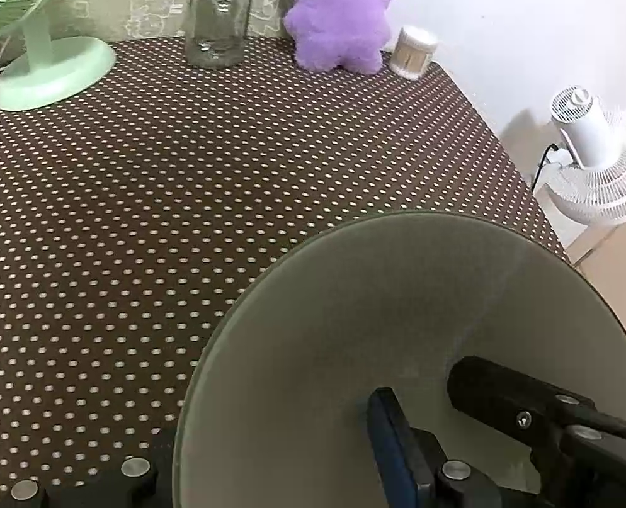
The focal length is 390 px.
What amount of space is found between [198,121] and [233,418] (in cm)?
34.2

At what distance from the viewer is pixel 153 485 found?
6.8cm

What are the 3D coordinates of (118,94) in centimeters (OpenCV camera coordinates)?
(-21.4, -18.5, 37.0)

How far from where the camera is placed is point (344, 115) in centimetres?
41.6

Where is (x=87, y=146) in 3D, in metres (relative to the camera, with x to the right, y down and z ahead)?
(-0.213, -0.108, 0.315)

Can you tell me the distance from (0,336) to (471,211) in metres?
0.421

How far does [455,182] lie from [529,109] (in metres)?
0.530

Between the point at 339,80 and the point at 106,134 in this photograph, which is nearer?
the point at 106,134

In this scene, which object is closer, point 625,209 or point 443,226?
point 443,226

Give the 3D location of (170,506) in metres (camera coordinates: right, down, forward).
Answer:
(-0.029, 0.052, 0.064)

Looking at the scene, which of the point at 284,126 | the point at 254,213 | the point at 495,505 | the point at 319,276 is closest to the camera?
the point at 495,505

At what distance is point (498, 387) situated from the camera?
0.103 meters

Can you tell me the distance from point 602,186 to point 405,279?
28.11 inches

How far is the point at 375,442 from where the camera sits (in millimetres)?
106

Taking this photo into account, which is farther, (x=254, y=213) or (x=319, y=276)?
(x=254, y=213)

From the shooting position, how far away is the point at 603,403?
8.8 centimetres

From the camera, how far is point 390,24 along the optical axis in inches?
21.12

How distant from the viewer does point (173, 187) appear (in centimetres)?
30.4

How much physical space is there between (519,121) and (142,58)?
75.9cm

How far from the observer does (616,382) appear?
8.6 centimetres

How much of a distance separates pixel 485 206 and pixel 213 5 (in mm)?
361

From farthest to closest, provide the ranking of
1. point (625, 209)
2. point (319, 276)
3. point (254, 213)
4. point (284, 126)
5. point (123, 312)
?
point (625, 209) > point (284, 126) > point (254, 213) > point (123, 312) > point (319, 276)

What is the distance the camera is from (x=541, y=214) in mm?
403
